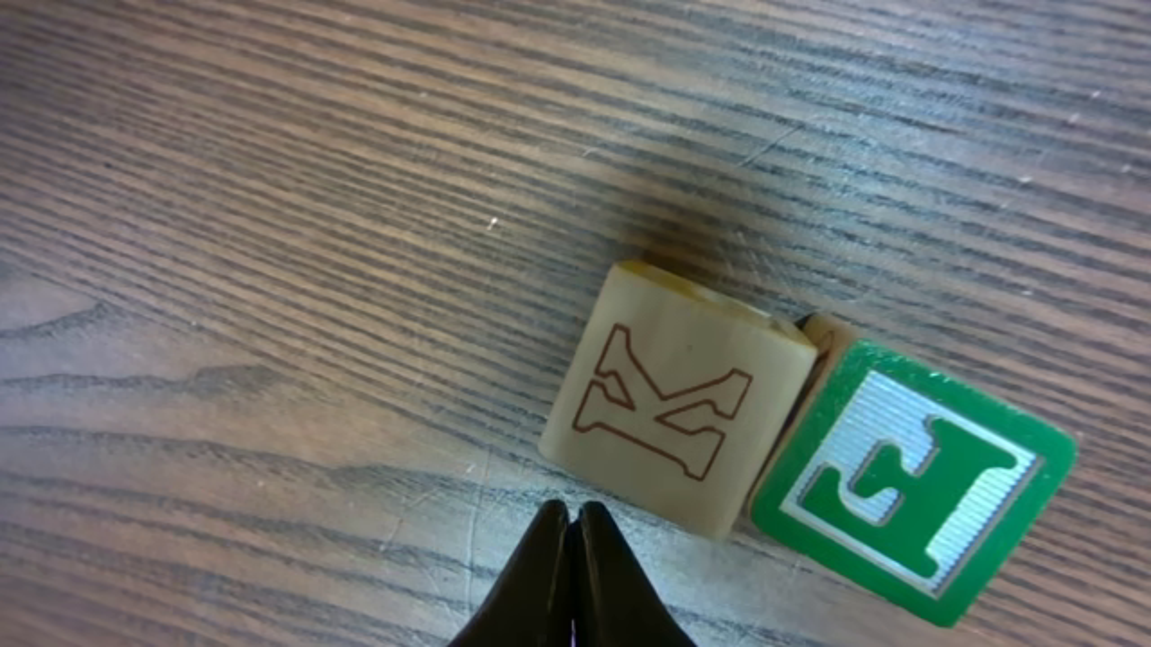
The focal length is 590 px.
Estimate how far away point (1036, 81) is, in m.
0.09
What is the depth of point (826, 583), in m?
0.11
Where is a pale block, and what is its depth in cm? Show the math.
Position in the image: (689, 369)
Edge pixels: (577, 348), (771, 442)
Apparent span = √((771 − 577)² + (442 − 348)²) = 216 px
Real span ≈ 2.9 cm
Distance = focal length × real span / apparent span = 590 × 2.9 / 216 = 7.9 cm
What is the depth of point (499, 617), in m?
0.06
